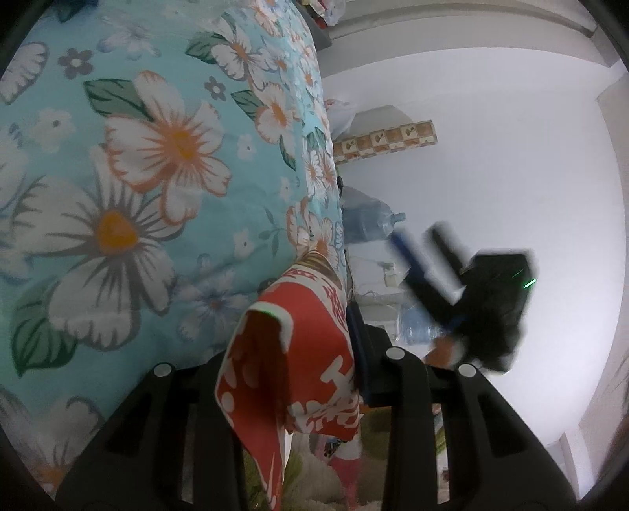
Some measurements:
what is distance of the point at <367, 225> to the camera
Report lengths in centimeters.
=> Close to 145.1 cm.
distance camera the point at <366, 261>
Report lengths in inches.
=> The depth is 67.5 in.
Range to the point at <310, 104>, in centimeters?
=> Roughly 25.9 cm from the viewpoint.
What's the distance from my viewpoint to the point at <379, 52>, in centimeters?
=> Somewhere near 89.9 cm.
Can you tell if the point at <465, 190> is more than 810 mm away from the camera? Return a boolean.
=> True
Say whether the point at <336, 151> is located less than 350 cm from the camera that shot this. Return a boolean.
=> True
